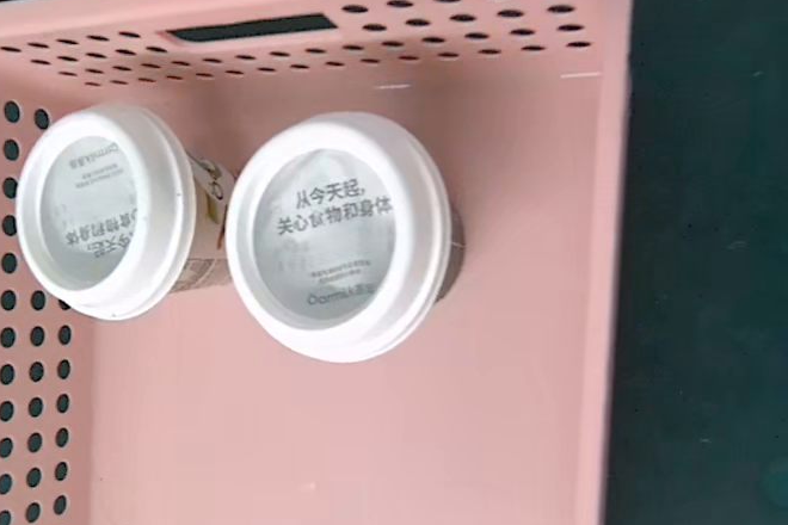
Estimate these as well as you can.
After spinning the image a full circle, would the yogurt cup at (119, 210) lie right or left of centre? left
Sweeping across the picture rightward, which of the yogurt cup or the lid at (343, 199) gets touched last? the lid
